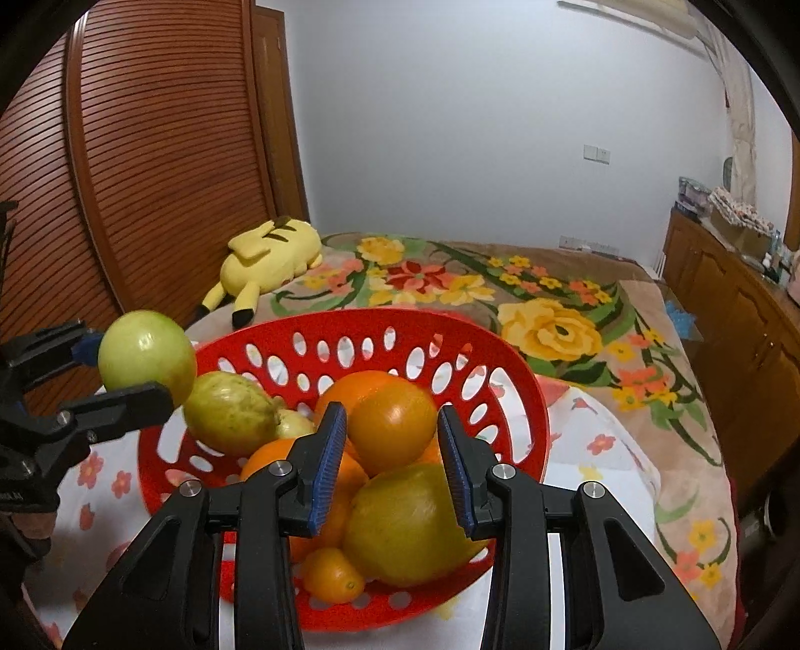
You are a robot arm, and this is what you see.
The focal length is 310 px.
What's the minimum gripper opening that fits around the orange seen at (390, 427)?
To fit around the orange seen at (390, 427), the fingers should spread 3.5cm.

Please tell me the depth of the orange seen at (390, 427) as seen from the camera.
The depth of the orange seen at (390, 427) is 10.6cm.

How far back from the lens is the floral bedspread seen at (587, 321)?
In camera coordinates, the floral bedspread seen at (587, 321) has a depth of 78.7cm.

I'm wondering how far the floral bedspread seen at (587, 321) is from the orange seen at (390, 427).
Straight-line distance, the orange seen at (390, 427) to the floral bedspread seen at (587, 321): 90.0cm.

